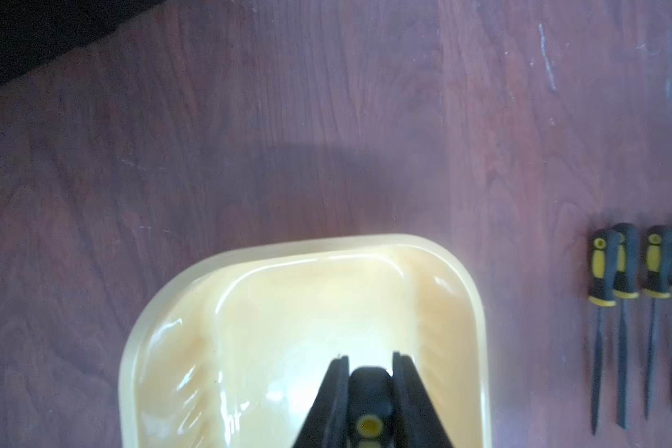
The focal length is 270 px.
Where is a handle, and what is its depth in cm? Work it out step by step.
Pixel: (370, 398)
Edges: (348, 408), (394, 406)
Size in the image = √((394 − 348)² + (408 − 406)²) = 46 px
True size ≈ 1.2 cm
Distance = focal length × true size ÷ size in the image = 270 × 1.2 ÷ 46 = 7.0 cm
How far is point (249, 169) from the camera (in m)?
0.179
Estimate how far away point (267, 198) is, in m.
0.181
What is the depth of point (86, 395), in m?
0.161
